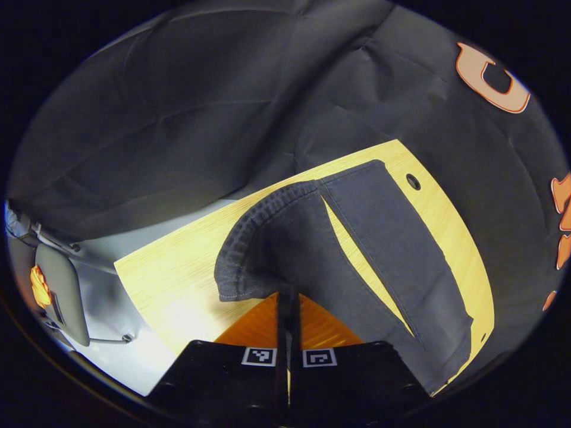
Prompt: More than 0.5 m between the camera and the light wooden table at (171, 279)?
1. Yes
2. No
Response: 2. No

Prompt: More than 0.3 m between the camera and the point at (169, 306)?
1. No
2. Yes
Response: 1. No

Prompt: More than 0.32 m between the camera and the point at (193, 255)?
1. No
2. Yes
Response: 1. No

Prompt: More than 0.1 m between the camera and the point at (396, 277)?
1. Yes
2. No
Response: 1. Yes

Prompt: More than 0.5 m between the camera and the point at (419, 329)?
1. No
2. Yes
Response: 1. No

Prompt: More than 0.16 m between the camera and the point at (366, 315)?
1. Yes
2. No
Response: 1. Yes

